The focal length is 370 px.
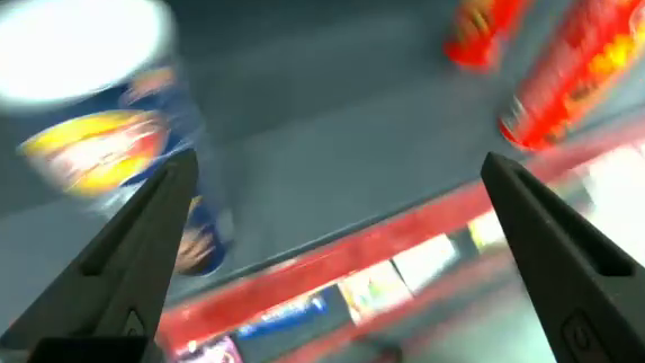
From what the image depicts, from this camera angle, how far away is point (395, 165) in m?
0.362

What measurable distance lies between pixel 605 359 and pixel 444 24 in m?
0.503

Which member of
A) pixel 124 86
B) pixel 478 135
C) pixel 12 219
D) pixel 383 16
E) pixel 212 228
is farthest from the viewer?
pixel 383 16

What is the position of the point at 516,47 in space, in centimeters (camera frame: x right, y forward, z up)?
(24.9, 47.6, 17.2)

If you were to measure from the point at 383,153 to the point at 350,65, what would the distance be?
13.6cm

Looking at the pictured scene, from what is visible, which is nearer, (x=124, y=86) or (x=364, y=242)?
(x=124, y=86)

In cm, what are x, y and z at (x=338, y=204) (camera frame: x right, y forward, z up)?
(1.4, 33.2, -2.1)

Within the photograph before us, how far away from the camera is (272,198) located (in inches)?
13.15

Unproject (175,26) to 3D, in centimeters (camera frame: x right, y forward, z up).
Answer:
(-18.2, 44.8, 19.1)

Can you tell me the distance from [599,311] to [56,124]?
0.174 m

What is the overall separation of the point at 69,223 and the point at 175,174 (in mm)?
266

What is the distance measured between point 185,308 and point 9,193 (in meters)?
0.204

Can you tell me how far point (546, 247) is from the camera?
9.4 cm

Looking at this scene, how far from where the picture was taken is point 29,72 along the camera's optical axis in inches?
5.17

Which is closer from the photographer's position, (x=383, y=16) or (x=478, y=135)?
(x=478, y=135)

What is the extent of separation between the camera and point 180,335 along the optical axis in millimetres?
278

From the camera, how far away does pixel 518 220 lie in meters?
0.107

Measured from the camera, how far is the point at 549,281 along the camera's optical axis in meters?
0.092

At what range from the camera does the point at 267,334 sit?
63.7 centimetres

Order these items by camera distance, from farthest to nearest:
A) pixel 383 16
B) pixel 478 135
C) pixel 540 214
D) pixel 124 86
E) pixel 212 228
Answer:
pixel 383 16, pixel 478 135, pixel 212 228, pixel 124 86, pixel 540 214

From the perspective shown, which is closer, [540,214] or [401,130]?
[540,214]

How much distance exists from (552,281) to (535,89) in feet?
1.034

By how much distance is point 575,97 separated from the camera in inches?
12.74
